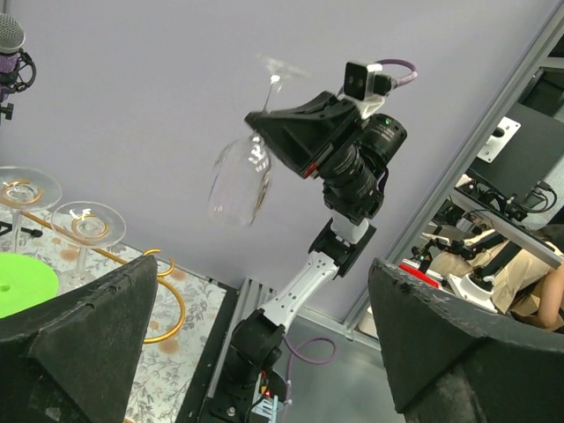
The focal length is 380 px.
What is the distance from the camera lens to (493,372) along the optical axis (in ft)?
0.223

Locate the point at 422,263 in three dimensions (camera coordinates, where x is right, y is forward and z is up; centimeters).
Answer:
(52.1, 143.2, -19.6)

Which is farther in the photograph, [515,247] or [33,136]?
[515,247]

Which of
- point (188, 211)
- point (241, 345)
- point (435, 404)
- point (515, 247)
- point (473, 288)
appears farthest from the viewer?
point (473, 288)

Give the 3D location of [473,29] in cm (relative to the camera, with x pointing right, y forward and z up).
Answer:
(36.1, 73.0, 34.3)

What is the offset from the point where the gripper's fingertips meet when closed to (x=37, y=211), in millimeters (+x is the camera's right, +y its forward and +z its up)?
(-233, 213, 20)

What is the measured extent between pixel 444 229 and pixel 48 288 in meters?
1.056

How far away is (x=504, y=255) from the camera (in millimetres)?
1347

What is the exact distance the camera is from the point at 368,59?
765 millimetres

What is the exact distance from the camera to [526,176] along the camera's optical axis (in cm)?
88.4

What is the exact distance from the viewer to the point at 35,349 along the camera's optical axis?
2.73 inches

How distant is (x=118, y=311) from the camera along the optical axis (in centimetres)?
10.8

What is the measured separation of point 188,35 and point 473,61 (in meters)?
0.571

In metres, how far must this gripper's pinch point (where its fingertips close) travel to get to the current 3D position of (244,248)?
0.819

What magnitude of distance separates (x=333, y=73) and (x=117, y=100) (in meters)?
0.481

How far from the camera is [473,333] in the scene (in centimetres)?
7.7

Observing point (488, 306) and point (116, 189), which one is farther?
point (488, 306)

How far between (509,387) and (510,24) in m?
0.850

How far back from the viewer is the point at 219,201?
0.423 meters

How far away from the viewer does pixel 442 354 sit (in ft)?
0.286

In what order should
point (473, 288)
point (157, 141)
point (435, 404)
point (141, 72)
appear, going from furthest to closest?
point (473, 288) > point (157, 141) > point (141, 72) > point (435, 404)

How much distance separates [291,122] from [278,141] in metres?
0.024

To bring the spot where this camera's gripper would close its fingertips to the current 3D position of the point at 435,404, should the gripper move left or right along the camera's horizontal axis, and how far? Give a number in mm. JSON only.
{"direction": "right", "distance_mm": 46}

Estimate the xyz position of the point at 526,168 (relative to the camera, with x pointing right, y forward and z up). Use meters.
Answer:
(0.558, 0.888, 0.097)

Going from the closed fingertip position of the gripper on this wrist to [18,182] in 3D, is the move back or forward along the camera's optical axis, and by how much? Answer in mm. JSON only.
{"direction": "forward", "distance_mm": 225}

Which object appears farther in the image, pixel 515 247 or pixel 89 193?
pixel 515 247

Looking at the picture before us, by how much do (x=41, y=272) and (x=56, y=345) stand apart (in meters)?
0.270
